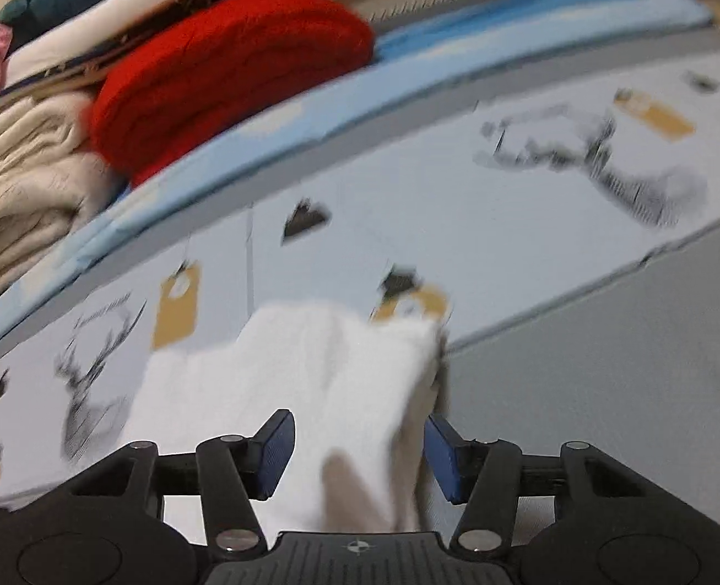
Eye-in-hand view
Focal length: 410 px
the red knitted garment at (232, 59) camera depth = 625 millimetres
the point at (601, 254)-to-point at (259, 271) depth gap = 136 millimetres
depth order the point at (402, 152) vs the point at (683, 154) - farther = the point at (402, 152)
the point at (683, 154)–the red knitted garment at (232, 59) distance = 693 millimetres
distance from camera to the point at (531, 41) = 558 millimetres
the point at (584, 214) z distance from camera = 314 millimetres
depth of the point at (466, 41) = 621 millimetres
